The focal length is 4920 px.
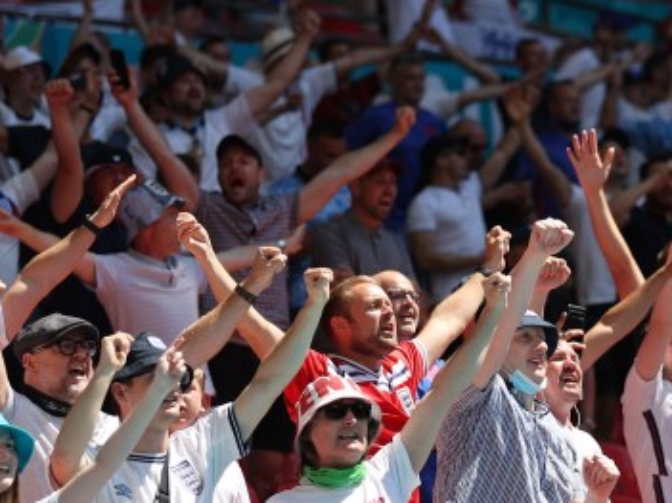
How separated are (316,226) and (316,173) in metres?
1.30

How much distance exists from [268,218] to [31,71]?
8.23 ft

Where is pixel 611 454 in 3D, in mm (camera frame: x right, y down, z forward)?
(1097, 807, 19578)

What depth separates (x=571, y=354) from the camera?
574 inches

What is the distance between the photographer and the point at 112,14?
87.7 feet

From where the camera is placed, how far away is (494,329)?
12.8 metres

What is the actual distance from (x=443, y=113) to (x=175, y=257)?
7.86m

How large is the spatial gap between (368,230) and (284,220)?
2.44ft

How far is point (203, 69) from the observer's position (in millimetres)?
23063

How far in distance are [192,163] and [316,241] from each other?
1.02m

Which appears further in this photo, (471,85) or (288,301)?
(471,85)

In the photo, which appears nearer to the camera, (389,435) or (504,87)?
(389,435)

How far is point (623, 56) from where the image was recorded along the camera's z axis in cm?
2683

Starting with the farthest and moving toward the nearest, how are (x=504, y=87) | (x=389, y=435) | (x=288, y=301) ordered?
(x=504, y=87)
(x=288, y=301)
(x=389, y=435)

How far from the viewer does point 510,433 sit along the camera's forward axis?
13448 millimetres

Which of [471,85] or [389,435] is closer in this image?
[389,435]

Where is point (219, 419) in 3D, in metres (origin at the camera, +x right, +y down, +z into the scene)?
(-0.29, 0.42, 12.35)

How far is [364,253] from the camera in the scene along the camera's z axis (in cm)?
1983

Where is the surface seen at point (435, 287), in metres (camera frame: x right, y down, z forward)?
(0.44, 0.16, 22.00)

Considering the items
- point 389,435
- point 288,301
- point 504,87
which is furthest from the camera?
point 504,87

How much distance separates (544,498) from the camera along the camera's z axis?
44.2 ft

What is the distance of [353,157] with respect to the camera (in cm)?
1958

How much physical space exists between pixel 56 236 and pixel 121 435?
7.28 meters
